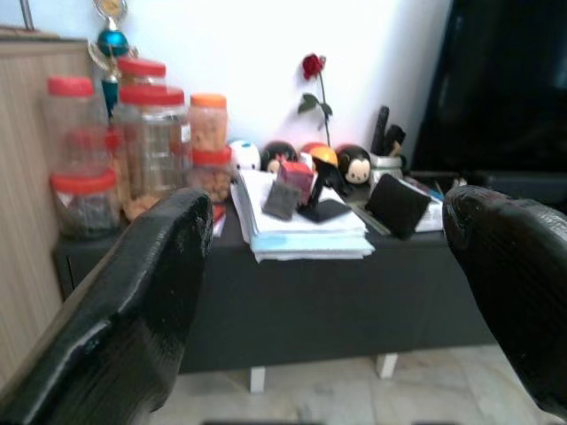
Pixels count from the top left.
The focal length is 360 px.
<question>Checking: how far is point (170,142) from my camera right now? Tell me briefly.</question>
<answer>67.6 cm, roughly.</answer>
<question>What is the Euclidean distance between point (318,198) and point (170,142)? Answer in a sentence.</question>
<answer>It comes to 30.1 cm.</answer>
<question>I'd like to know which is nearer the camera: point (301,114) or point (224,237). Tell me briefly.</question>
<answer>Going with point (224,237).</answer>
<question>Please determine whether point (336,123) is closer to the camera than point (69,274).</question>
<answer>no</answer>
